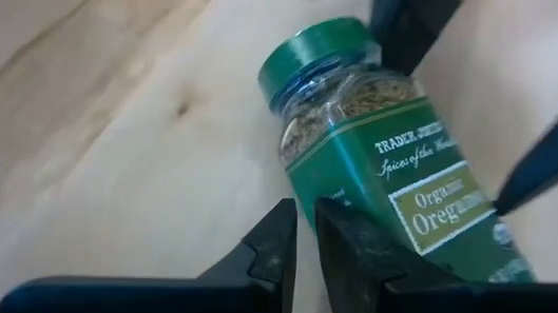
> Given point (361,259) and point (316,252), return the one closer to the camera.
point (361,259)
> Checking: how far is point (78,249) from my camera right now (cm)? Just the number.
11.3
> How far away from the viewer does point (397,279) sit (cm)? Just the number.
5.7
